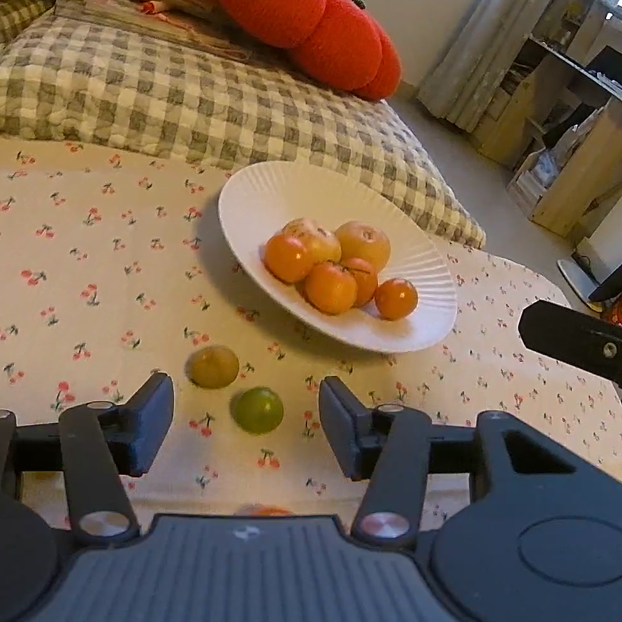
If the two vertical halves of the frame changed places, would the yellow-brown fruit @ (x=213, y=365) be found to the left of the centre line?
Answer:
no
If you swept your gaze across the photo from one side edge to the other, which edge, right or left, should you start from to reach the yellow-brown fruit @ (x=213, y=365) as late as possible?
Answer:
right
